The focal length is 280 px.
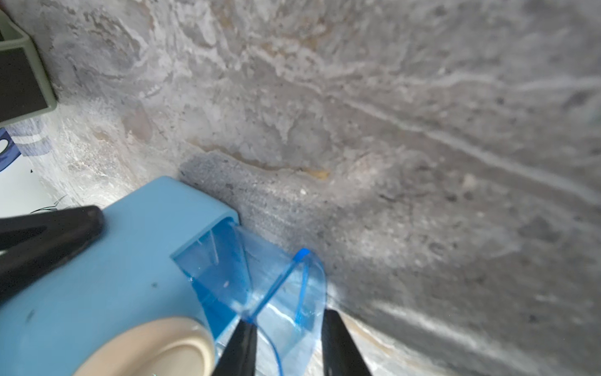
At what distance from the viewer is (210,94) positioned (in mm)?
91

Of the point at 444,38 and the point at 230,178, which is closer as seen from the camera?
the point at 444,38

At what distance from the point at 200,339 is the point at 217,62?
0.081 m

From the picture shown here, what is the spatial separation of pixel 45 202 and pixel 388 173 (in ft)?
2.103

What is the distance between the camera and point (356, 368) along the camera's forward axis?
0.071 meters

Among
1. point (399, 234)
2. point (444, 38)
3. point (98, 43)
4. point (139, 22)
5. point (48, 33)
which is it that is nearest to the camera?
point (444, 38)

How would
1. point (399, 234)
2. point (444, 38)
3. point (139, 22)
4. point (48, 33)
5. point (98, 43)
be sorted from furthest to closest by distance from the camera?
point (48, 33) → point (98, 43) → point (139, 22) → point (399, 234) → point (444, 38)

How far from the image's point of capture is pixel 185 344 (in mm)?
87

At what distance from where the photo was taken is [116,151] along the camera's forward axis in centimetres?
16.8

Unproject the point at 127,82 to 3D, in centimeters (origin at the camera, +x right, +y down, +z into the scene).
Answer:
(-7.7, -4.4, 12.0)

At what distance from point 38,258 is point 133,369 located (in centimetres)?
4.6

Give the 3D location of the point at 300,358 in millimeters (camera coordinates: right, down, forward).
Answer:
(0, 54, 101)

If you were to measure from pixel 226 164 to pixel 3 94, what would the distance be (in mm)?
172

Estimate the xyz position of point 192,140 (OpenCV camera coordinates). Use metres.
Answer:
(-0.044, -0.018, 0.110)

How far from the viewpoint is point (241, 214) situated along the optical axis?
0.115m

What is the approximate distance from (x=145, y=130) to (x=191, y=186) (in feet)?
0.113

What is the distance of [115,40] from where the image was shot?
110 millimetres

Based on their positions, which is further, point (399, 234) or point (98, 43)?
point (98, 43)

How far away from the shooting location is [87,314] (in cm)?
8.1

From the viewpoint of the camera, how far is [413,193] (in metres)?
0.066

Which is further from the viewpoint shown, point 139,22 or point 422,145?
point 139,22

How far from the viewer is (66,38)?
13.6cm

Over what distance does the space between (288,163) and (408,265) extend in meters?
0.043
